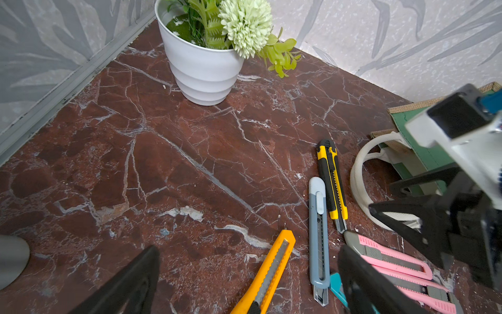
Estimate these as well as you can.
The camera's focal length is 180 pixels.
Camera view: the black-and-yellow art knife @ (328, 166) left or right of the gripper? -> Looks like right.
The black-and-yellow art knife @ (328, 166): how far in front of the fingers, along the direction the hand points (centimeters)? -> Estimated 21.0 cm.
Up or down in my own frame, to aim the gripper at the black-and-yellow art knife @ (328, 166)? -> The gripper should go down.
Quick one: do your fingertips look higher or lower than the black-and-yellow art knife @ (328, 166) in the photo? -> In the photo, the fingertips appear lower than the black-and-yellow art knife @ (328, 166).
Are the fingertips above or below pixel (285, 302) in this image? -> The fingertips appear above pixel (285, 302) in the image.
